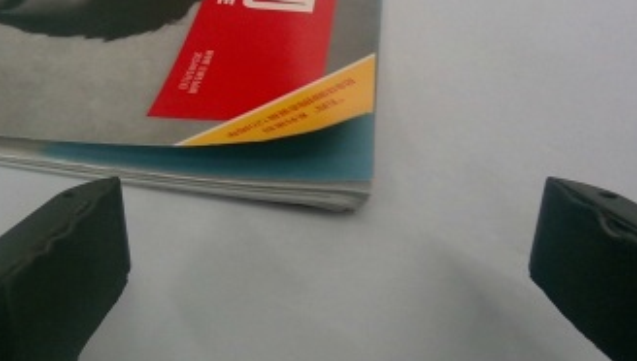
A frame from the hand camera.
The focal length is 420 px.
<question>How far does pixel (x=371, y=99) lie from the point of view of this shot in cm? Digits only.</question>
<answer>13.3</answer>
<question>Farther one, pixel (x=67, y=202) or pixel (x=169, y=214)?</question>
<answer>pixel (x=169, y=214)</answer>
<question>please estimate depth for pixel (x=222, y=325)
I need it in cm. Digits only.</question>
<answer>10.4</answer>
<question>How much distance separates the camera from pixel (x=500, y=132) in cm? Digits only.</question>
<answer>13.8</answer>
<question>What's the depth to pixel (x=439, y=94) in cm? Digits only.</question>
<answer>14.5</answer>
<question>please estimate depth for pixel (x=449, y=88)
I need it in cm. Digits only.</question>
<answer>14.7</answer>
